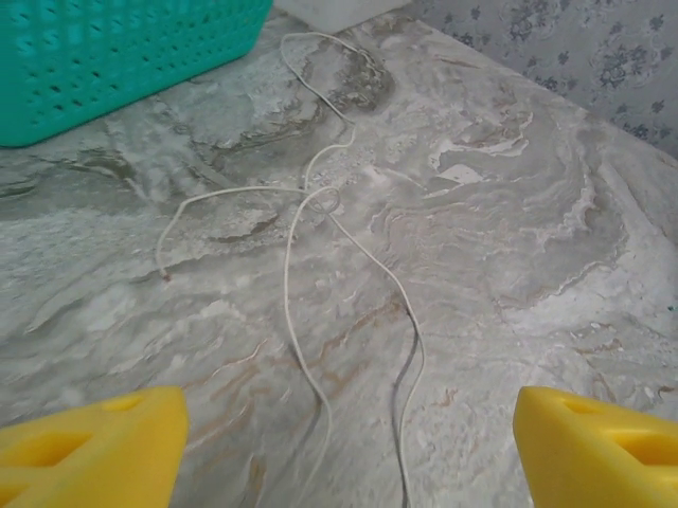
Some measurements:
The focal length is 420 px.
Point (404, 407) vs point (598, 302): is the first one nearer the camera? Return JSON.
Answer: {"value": true}
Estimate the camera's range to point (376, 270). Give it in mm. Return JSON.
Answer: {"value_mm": 219}
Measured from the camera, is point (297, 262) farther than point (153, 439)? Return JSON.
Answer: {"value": true}
